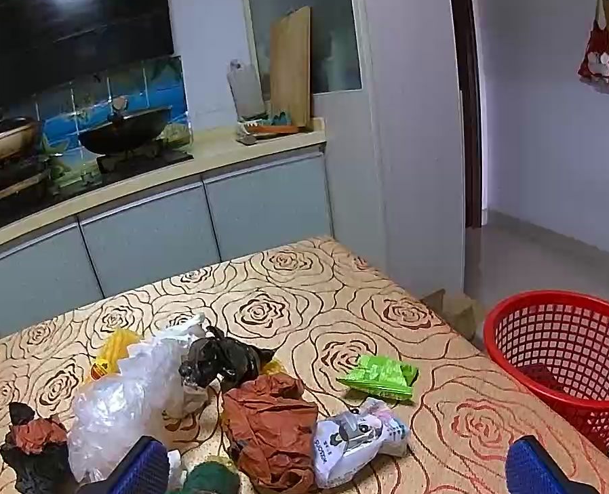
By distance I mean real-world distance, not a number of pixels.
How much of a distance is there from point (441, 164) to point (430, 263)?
308 millimetres

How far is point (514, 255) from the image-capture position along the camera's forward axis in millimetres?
2056

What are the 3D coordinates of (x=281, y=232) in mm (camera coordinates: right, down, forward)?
(-72, -45, 1292)

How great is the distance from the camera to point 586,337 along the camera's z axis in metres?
0.422

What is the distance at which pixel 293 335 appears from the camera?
16.95 inches

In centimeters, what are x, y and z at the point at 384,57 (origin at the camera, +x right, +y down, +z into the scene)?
(19.1, -49.1, 97.5)

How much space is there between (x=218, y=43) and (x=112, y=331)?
4.637 ft

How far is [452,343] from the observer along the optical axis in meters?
0.376

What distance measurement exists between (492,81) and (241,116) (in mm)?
1504

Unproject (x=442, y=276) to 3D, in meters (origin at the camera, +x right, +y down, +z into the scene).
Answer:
(0.438, 0.087, 1.282)

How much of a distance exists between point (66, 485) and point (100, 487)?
0.256 metres

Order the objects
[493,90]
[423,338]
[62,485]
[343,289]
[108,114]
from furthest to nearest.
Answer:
[493,90]
[108,114]
[343,289]
[423,338]
[62,485]

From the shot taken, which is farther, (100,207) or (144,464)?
(100,207)

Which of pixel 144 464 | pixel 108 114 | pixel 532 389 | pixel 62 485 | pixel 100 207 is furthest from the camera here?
pixel 108 114

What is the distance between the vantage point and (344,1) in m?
0.958

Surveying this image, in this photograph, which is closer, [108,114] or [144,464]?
[144,464]

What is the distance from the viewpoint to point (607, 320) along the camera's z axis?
39.5 centimetres

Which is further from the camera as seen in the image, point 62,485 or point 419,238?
point 419,238

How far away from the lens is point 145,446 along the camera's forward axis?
0.093 m

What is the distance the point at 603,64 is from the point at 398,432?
1.976 m

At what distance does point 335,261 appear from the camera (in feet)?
1.930

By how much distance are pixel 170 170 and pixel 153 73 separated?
655 mm

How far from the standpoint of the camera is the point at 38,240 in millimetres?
966
